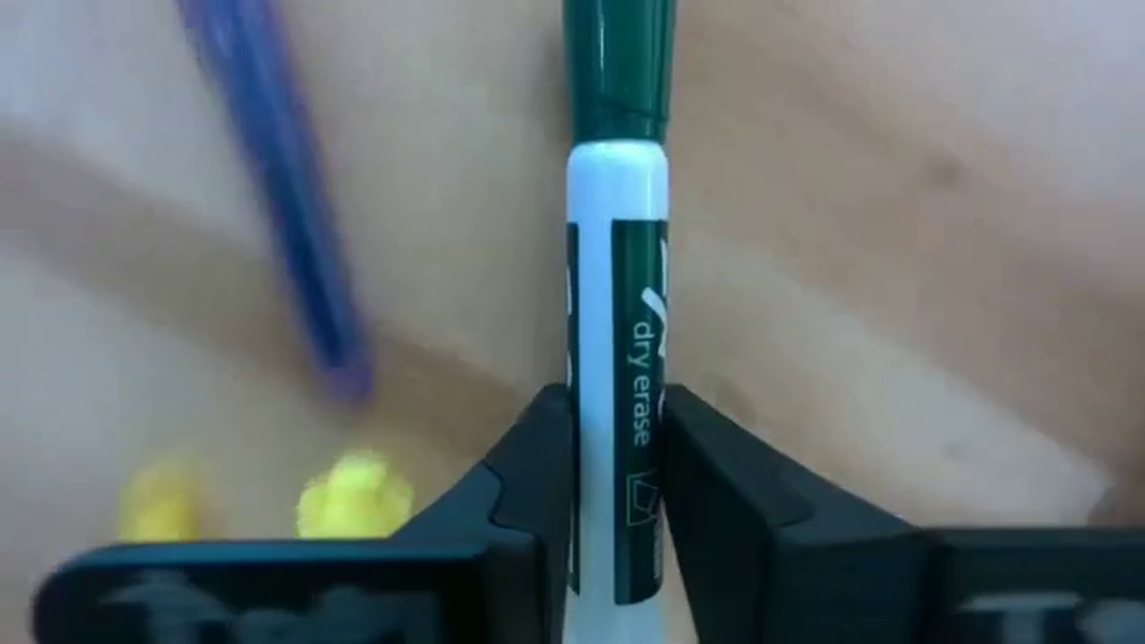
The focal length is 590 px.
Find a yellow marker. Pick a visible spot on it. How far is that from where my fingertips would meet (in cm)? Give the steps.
Where the fingertips would meet: pixel (624, 416), depth ≈ 10.9 cm
Yellow marker: pixel (355, 503), depth ≈ 10.4 cm
Ahead = object depth − fingertip depth = 10.4 − 10.9 = -0.5 cm
Right of the fingertips ≈ -4.9 cm
Down from the fingertips ≈ 1.5 cm
Total distance = √(ahead² + right² + down²) = √((-0.5)² + (-4.9)² + 1.5²) = 5.1 cm
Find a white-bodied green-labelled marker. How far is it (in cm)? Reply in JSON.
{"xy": [618, 29], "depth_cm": 8.7}
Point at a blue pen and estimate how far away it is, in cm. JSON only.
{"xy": [253, 72], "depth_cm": 9.6}
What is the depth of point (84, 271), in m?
0.10
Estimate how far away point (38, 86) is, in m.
0.10
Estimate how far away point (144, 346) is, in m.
0.10
